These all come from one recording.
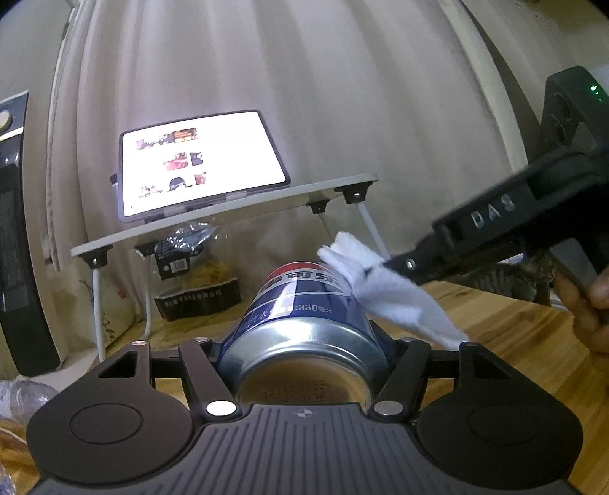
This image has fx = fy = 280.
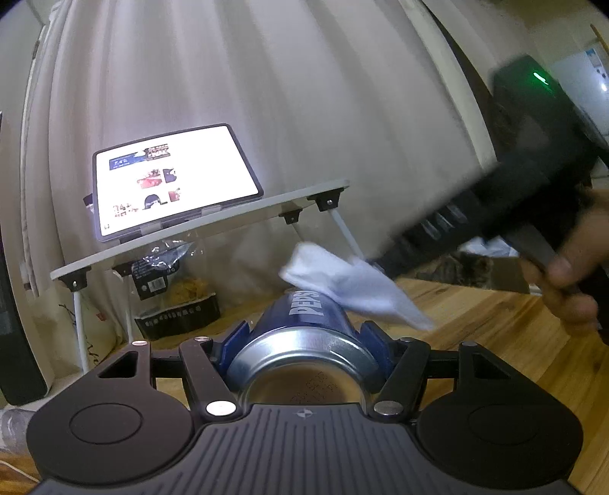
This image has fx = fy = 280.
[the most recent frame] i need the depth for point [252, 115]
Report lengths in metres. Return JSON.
{"answer_m": 0.710}
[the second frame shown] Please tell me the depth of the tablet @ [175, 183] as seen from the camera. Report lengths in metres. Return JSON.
{"answer_m": 0.370}
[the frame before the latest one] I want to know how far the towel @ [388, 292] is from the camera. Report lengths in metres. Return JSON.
{"answer_m": 0.155}
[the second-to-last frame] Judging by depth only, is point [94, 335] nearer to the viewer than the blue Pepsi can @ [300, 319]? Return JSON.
{"answer": false}
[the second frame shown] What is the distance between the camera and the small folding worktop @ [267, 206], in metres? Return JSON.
{"answer_m": 0.365}
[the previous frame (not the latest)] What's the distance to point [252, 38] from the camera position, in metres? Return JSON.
{"answer_m": 0.661}
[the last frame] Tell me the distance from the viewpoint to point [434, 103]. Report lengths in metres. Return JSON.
{"answer_m": 0.864}
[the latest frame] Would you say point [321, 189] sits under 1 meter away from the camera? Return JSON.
{"answer": true}
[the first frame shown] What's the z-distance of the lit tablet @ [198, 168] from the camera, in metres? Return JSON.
{"answer_m": 0.373}
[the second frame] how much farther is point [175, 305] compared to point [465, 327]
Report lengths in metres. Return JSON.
{"answer_m": 0.346}
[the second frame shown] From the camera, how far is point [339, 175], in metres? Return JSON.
{"answer_m": 0.780}
